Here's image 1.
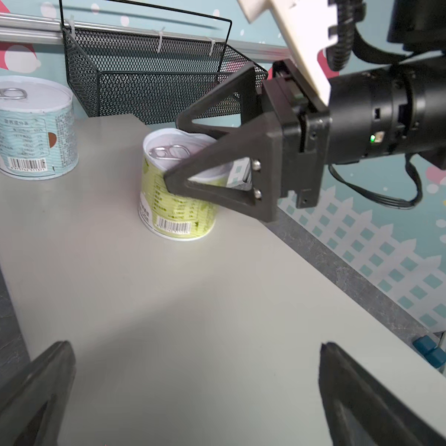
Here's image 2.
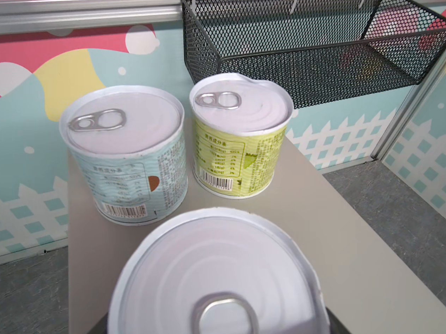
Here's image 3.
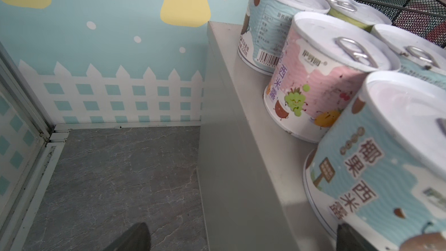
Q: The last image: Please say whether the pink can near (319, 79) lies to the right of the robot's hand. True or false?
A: True
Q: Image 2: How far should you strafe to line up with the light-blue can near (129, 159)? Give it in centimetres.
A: 4.8 to the left
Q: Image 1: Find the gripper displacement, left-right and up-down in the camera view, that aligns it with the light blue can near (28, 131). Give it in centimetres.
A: 13.5 to the left / 5.3 up
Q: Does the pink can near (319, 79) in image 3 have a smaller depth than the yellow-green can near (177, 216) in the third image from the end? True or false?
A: True
